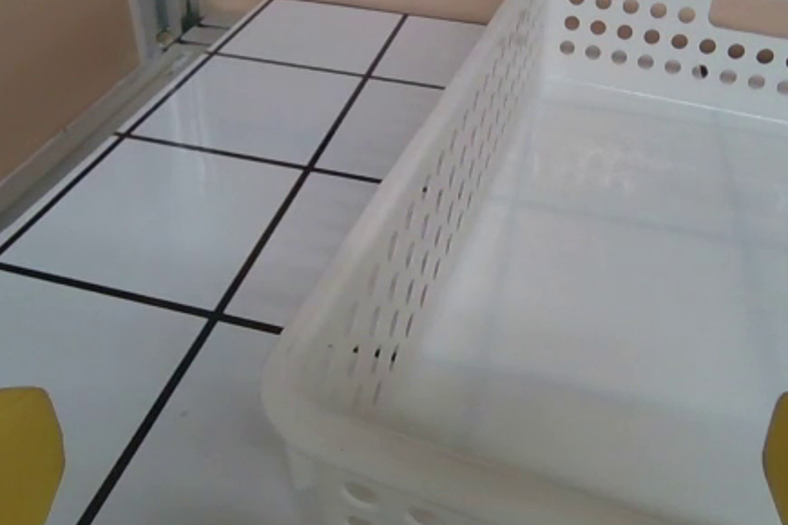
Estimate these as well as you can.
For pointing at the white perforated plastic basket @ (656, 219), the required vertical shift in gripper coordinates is down.
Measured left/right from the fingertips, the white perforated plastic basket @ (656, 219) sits 11 centimeters right.
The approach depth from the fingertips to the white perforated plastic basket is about 21 centimeters.
